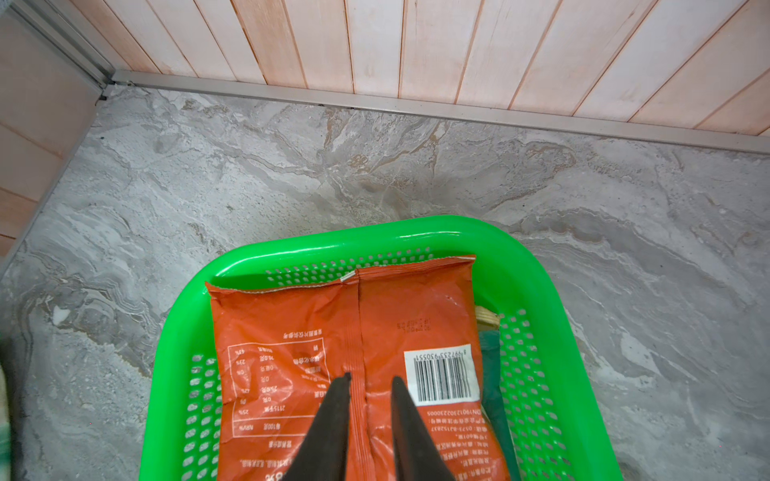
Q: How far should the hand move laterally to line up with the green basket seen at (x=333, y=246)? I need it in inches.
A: 1 in to the left
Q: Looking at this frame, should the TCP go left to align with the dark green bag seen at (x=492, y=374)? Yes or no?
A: no
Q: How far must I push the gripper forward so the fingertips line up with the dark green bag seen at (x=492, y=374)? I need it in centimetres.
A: 8 cm
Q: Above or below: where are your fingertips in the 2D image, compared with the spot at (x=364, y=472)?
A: above
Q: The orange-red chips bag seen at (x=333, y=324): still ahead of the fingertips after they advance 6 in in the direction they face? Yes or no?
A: no
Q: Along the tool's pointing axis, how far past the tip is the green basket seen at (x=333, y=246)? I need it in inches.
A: 4 in
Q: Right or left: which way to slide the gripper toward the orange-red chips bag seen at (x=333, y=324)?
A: left
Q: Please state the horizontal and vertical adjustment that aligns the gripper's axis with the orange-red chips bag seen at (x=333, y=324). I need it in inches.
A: 1 in to the left; 2 in down
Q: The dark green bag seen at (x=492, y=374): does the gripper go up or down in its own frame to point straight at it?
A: down
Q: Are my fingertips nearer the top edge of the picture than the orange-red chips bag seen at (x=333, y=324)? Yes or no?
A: no
